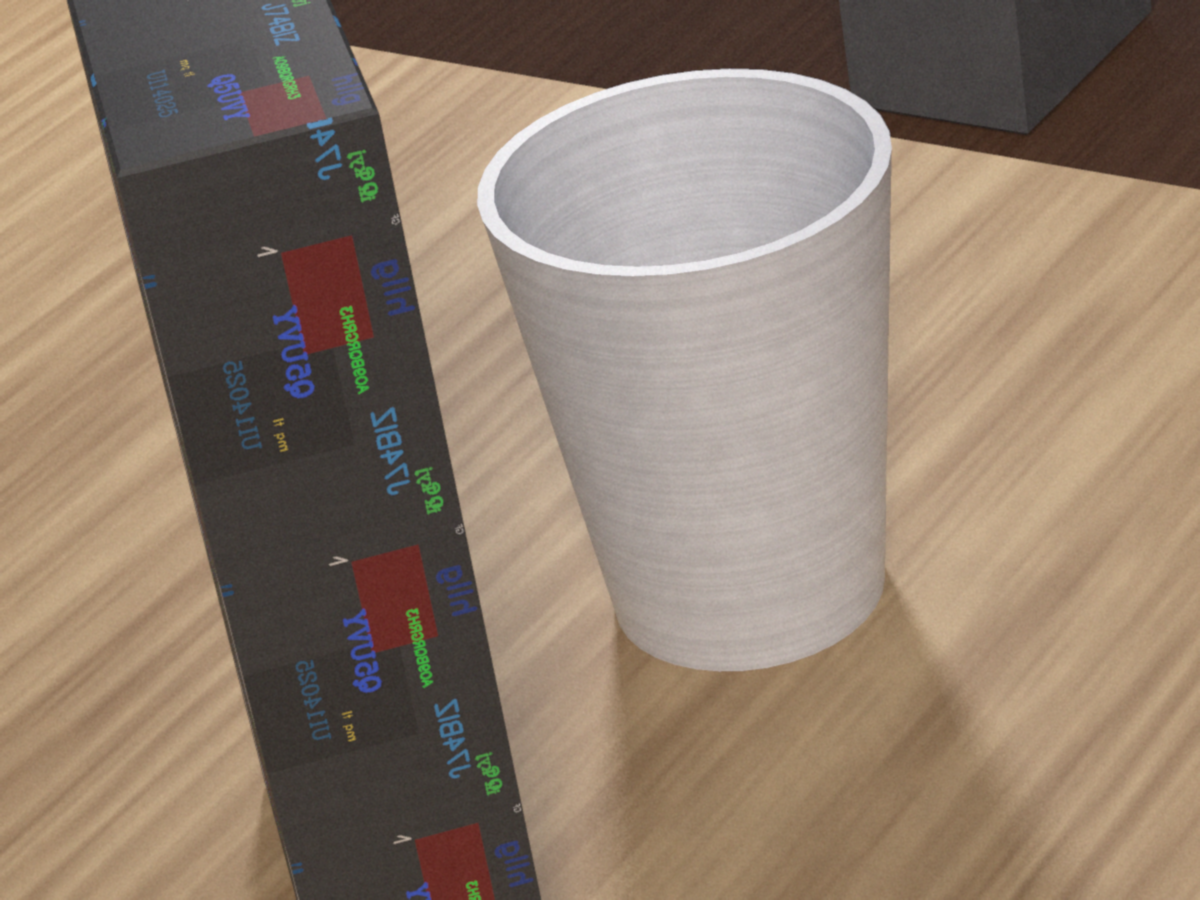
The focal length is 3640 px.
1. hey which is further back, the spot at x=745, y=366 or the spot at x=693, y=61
the spot at x=693, y=61
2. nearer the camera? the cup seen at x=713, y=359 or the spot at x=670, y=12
the cup seen at x=713, y=359
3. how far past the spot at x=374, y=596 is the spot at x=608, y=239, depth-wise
13.6 cm
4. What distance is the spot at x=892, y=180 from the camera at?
84.1 cm
